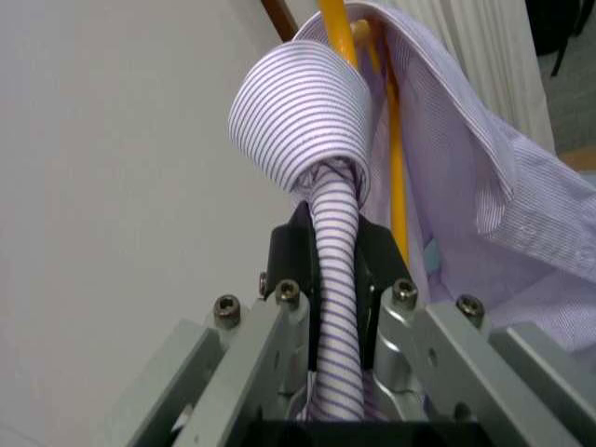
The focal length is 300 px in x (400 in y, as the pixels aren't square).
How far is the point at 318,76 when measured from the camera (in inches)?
4.94

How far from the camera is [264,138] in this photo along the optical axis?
12.5cm

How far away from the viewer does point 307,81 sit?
124mm

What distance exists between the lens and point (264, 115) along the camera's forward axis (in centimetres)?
12.5

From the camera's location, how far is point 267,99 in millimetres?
125

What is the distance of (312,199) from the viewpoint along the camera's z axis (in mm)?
124

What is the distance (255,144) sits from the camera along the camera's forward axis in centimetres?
12.8

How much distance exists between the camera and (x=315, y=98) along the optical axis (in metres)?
0.121
